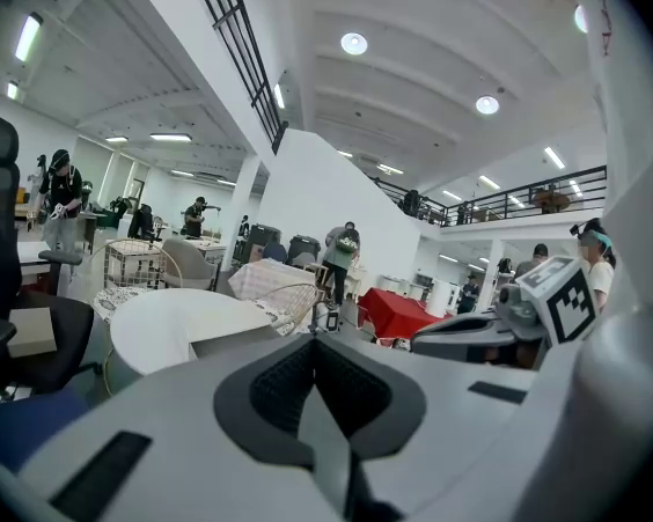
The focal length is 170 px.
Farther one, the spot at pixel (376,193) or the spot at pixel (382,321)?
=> the spot at pixel (376,193)
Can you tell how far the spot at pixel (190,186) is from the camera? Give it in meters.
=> about 4.77m
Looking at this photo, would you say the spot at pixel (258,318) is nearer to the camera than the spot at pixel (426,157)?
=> yes
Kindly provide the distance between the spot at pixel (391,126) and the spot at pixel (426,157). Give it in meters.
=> about 2.19m
